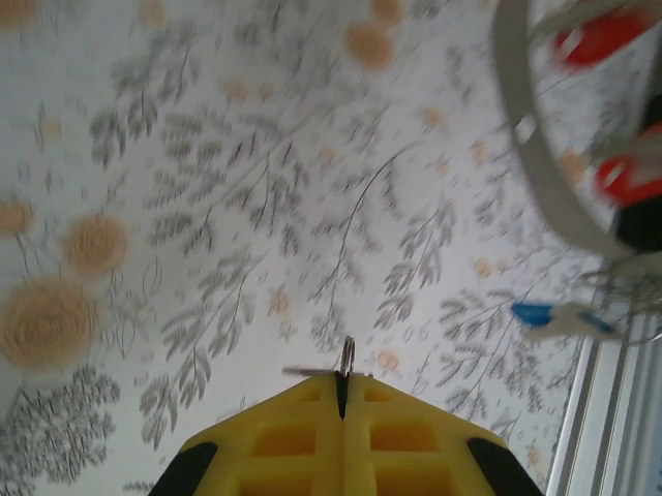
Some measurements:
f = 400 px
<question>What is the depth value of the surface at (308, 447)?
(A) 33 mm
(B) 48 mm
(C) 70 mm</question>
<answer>C</answer>
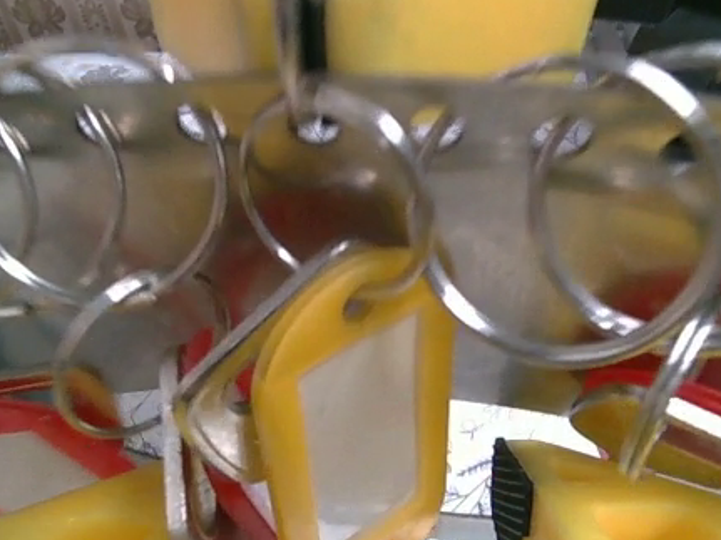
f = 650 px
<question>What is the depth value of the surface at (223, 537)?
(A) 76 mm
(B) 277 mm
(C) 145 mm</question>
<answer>A</answer>
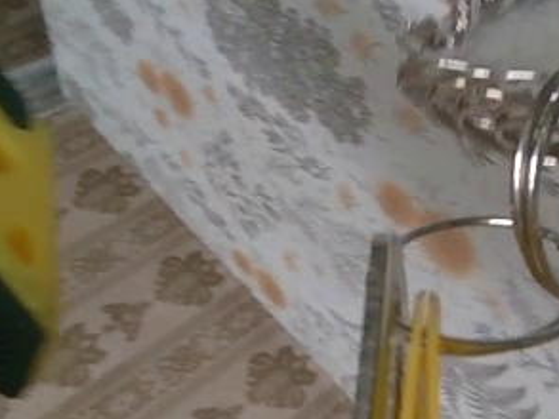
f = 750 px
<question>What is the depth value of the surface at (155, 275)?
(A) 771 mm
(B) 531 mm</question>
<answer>A</answer>
